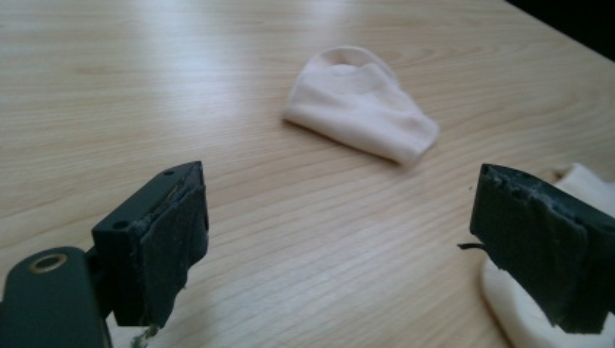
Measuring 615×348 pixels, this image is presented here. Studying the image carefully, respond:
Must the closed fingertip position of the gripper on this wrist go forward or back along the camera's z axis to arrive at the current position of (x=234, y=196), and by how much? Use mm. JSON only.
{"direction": "forward", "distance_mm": 36}

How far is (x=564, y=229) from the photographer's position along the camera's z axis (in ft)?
0.21

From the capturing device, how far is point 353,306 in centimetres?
12.8

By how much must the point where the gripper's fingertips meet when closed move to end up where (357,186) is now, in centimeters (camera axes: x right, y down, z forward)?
(1.8, -0.1, 5.9)

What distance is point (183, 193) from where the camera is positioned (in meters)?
0.08

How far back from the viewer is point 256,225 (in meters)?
0.14

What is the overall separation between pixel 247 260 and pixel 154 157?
0.231 ft

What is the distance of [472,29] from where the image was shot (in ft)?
1.32

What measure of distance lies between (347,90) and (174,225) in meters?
0.16

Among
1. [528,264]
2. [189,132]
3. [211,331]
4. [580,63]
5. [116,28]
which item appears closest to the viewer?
[528,264]

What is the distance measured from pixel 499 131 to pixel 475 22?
25.8 cm

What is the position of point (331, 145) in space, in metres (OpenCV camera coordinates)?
(0.014, -0.017, 0.189)

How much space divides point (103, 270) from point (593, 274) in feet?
0.31

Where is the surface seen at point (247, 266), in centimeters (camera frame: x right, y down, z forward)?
(-2.5, 3.8, 12.8)

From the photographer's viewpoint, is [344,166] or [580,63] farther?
[580,63]

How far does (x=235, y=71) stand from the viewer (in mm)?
217

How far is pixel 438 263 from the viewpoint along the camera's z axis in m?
0.15

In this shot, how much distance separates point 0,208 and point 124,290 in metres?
0.10

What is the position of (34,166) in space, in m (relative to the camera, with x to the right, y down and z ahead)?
(-0.118, -0.004, 0.135)

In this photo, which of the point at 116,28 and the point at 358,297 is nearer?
the point at 358,297

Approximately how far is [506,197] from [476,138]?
0.17 metres

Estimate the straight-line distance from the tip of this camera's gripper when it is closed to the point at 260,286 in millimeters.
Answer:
48

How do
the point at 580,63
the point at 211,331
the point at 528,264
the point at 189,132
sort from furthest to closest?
the point at 580,63
the point at 189,132
the point at 211,331
the point at 528,264

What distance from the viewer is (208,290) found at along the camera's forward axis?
0.12 meters

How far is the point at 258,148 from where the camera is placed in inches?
6.84

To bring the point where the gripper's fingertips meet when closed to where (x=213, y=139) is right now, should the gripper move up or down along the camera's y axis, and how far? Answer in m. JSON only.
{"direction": "up", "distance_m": 0.026}

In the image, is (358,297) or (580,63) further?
(580,63)
